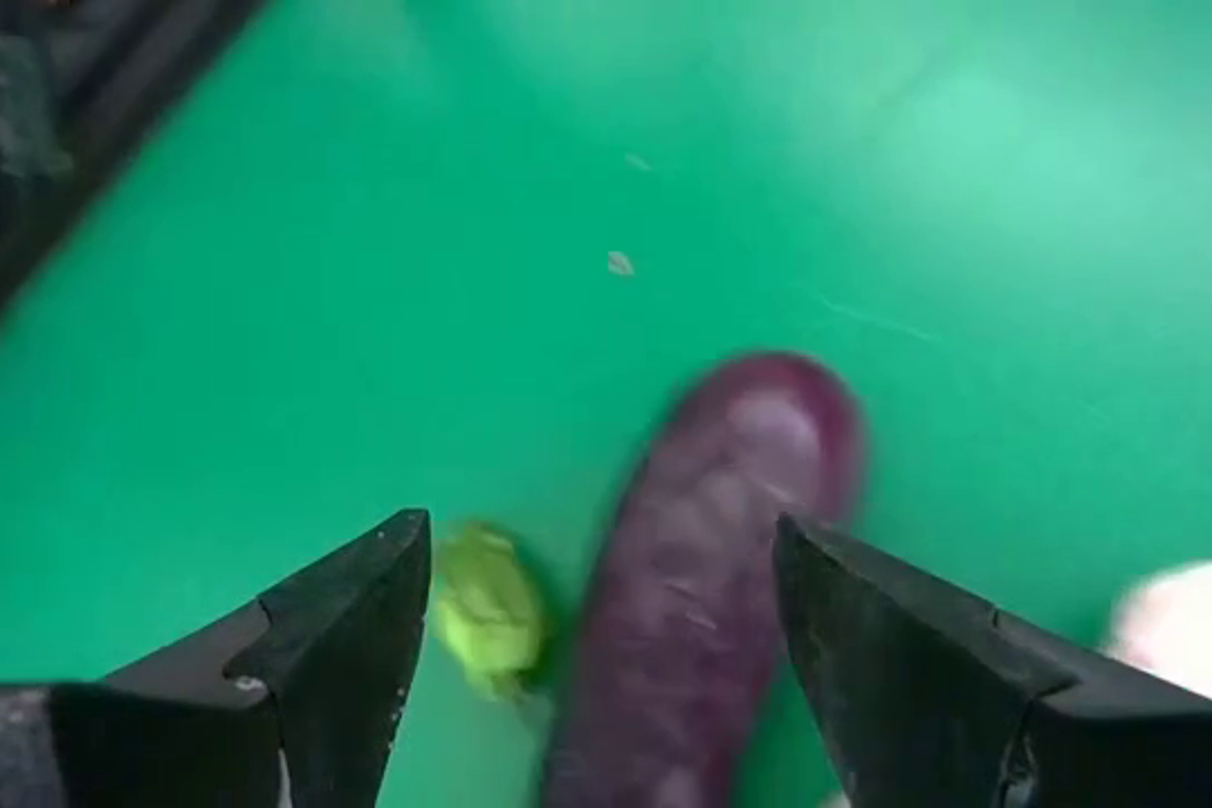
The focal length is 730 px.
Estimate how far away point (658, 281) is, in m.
0.198
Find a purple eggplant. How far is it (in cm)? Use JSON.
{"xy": [705, 586], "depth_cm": 12.8}
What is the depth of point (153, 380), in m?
0.251
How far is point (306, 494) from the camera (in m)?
0.208
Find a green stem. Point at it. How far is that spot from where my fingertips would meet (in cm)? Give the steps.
Where the fingertips would meet: at (610, 538), depth ≈ 11.0 cm
Green stem: at (488, 611), depth ≈ 15.7 cm
Ahead = object depth − fingertip depth = 15.7 − 11.0 = 4.7 cm
Right of the fingertips ≈ -2.2 cm
Down from the fingertips ≈ 2.4 cm
Total distance = √(ahead² + right² + down²) = √(4.7² + (-2.2)² + 2.4²) = 5.7 cm
